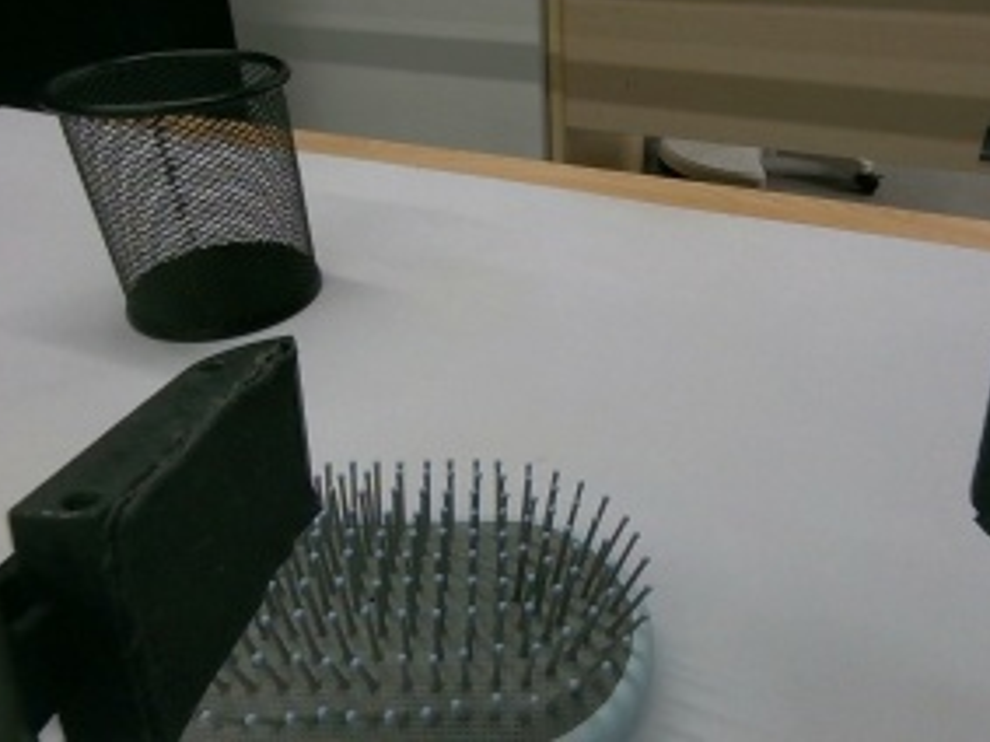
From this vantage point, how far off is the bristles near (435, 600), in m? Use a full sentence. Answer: The bristles near (435, 600) is at a depth of 0.189 m.
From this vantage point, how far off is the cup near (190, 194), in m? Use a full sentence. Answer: The cup near (190, 194) is at a depth of 0.282 m.
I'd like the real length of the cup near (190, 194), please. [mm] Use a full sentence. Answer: Measured end to end, the cup near (190, 194) is approximately 125 mm.
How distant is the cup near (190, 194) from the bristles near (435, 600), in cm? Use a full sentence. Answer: The cup near (190, 194) lies at a distance from the bristles near (435, 600) of about 18.4 cm.
